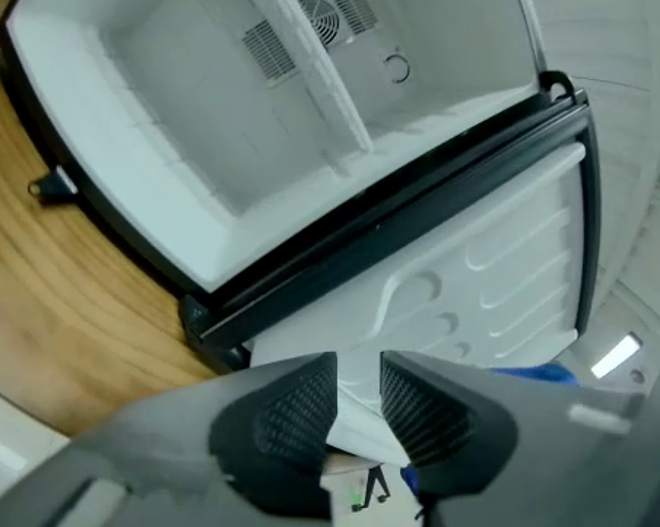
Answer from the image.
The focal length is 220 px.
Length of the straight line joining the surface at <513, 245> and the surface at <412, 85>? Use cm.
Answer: About 30.9 cm.
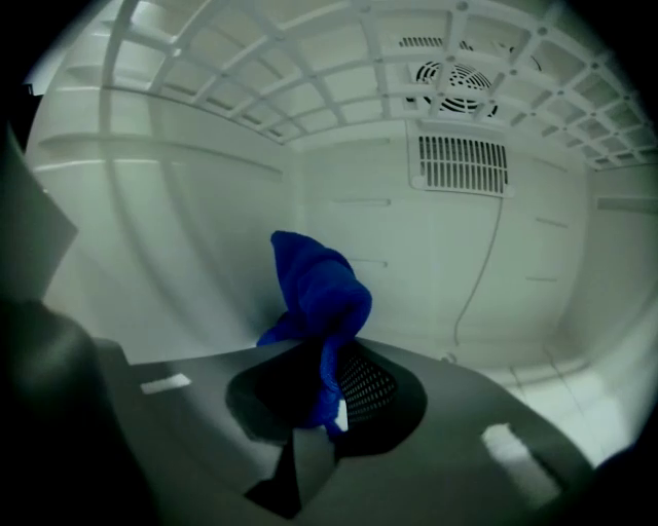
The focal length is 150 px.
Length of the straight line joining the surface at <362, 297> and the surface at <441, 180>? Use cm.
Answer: About 12.4 cm.
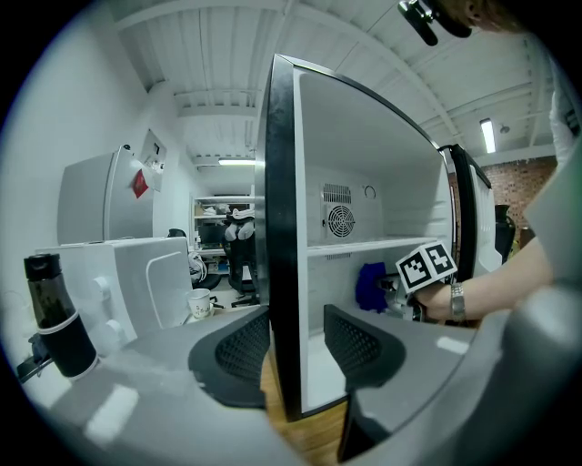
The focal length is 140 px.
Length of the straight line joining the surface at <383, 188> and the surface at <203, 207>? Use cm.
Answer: About 357.5 cm.
